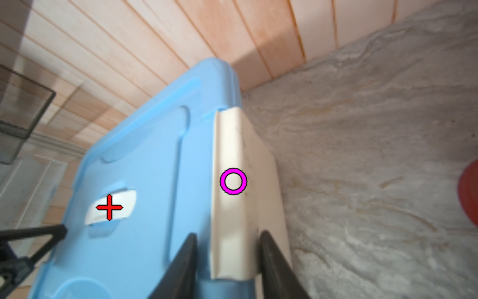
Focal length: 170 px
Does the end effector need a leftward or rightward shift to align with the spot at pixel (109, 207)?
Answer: left
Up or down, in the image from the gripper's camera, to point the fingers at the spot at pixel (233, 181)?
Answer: up
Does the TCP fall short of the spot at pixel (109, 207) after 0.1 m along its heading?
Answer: nope
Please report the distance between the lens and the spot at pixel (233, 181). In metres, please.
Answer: ~0.10 m
